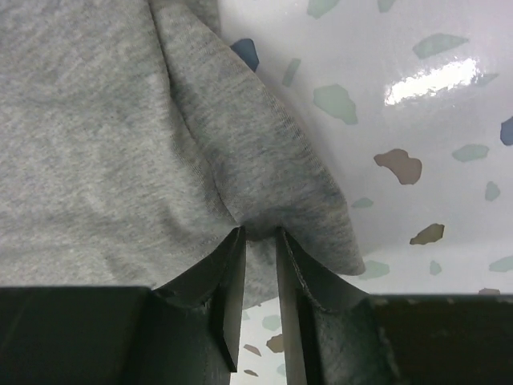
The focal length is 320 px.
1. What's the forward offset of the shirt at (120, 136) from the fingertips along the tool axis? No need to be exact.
3 centimetres
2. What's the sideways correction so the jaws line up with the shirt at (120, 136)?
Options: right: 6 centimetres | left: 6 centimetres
left: 6 centimetres
